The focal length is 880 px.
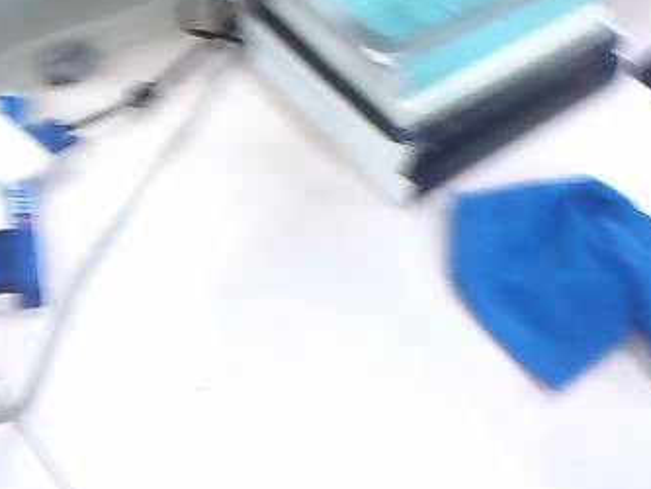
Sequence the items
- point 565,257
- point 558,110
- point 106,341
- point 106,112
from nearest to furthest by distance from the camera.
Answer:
1. point 106,341
2. point 565,257
3. point 106,112
4. point 558,110

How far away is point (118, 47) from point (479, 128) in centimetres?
31.9

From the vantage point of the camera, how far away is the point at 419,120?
0.69 metres

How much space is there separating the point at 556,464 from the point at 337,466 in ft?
0.48

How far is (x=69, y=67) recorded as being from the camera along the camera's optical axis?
722mm

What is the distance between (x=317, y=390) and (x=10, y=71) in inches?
13.98

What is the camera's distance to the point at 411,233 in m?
0.70

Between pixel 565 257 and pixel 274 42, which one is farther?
pixel 274 42

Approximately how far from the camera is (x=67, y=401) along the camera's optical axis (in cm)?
56.7

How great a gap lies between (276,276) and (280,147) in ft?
0.43

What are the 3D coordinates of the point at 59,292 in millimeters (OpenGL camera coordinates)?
(-183, -33, -614)

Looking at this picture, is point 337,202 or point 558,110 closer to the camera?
point 337,202

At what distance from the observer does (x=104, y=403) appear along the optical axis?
570 mm

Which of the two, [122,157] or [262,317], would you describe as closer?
[262,317]

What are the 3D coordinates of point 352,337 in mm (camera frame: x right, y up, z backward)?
(19, -65, -629)

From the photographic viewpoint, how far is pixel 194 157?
0.71m

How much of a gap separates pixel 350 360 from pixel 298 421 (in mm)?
60

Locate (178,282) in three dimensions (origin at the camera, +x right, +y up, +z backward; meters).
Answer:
(-0.104, -0.027, -0.634)

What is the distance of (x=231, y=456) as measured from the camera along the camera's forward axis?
56.3cm

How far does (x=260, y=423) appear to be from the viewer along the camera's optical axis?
0.58m

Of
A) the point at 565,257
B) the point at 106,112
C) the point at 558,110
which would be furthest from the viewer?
the point at 558,110

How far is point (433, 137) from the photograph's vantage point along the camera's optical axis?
27.40 inches

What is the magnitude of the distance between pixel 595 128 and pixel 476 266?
0.23 metres
